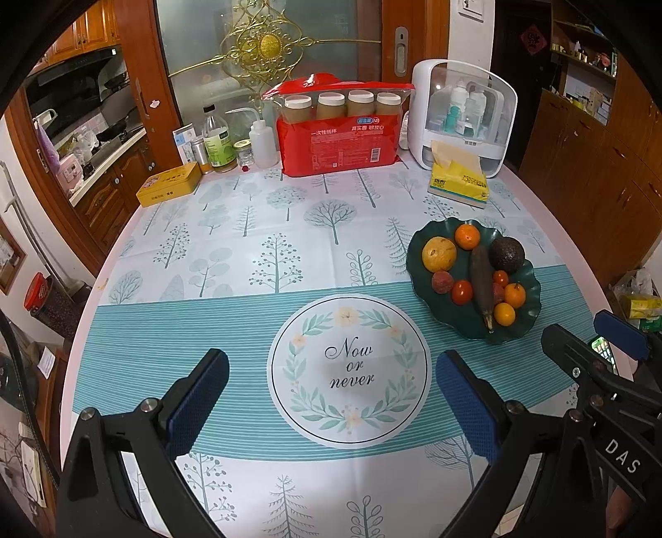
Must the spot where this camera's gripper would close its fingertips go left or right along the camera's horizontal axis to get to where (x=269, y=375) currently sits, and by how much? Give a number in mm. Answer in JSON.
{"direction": "left", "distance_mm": 72}

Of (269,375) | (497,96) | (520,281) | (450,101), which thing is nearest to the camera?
(269,375)

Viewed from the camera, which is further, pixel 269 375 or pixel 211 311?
pixel 211 311

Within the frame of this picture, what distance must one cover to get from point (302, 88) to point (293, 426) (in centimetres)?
56.1

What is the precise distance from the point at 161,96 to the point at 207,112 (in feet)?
0.663

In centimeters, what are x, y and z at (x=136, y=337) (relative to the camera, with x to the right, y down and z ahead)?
(-31.3, 9.2, 31.7)

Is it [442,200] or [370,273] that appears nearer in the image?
[370,273]

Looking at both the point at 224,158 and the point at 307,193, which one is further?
the point at 224,158

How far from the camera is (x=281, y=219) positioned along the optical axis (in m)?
0.462

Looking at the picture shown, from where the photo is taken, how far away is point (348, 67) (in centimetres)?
52.3

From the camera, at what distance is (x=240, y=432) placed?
244 mm

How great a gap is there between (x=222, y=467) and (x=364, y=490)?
0.161 meters

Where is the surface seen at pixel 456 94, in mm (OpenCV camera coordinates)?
(321, -469, 452)

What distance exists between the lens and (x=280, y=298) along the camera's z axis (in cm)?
35.6

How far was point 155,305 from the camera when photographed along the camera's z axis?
35.5cm

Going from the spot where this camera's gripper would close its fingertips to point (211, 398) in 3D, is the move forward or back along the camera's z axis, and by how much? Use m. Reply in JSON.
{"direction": "back", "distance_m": 0.043}

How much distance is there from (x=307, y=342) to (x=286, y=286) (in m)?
0.095

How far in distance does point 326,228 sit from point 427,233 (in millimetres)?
173

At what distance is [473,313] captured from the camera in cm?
31.8

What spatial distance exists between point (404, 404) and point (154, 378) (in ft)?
1.100

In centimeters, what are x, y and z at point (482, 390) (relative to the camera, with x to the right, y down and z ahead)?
(5.5, 4.0, 7.3)

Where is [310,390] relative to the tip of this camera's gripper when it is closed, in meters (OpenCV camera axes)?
(-0.021, 0.092, 0.146)

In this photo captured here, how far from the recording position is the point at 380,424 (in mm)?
247

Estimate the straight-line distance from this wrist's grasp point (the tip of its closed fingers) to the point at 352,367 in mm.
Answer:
177

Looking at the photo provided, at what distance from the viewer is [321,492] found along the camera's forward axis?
201mm

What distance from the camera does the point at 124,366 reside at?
0.937 ft

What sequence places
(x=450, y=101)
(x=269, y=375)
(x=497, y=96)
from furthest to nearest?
(x=450, y=101), (x=497, y=96), (x=269, y=375)
